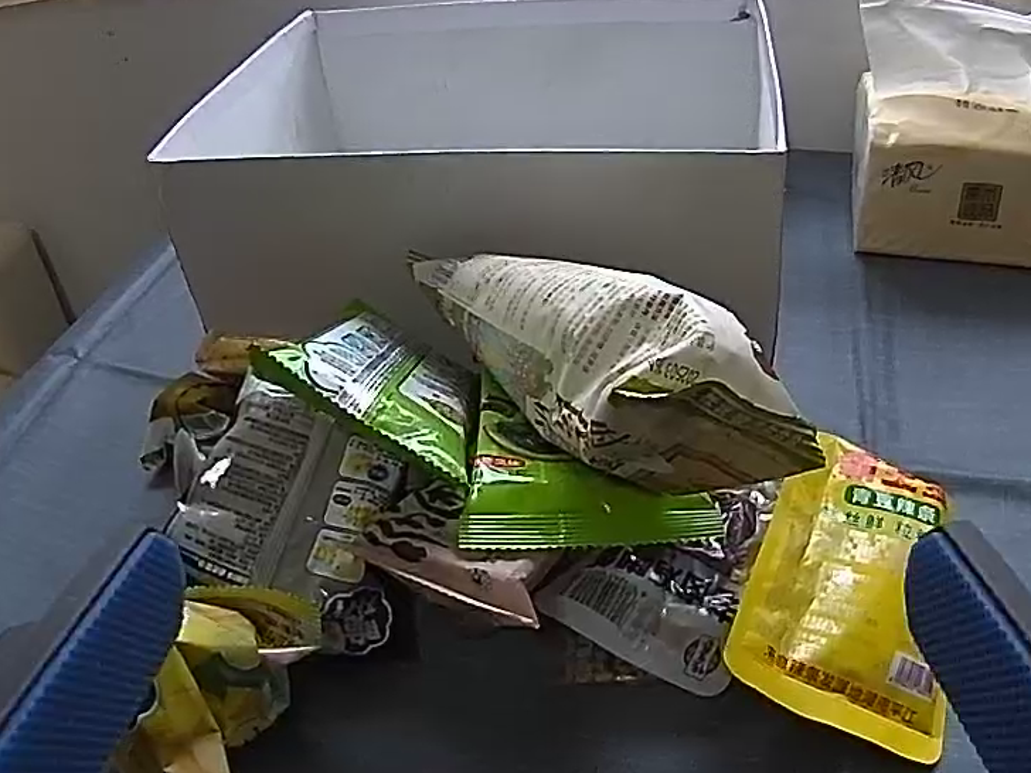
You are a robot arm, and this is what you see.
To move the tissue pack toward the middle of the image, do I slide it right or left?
left

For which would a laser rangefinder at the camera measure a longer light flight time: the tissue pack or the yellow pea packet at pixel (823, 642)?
the tissue pack

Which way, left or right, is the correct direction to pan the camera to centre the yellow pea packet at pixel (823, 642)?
right

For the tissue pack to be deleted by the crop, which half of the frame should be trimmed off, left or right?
right

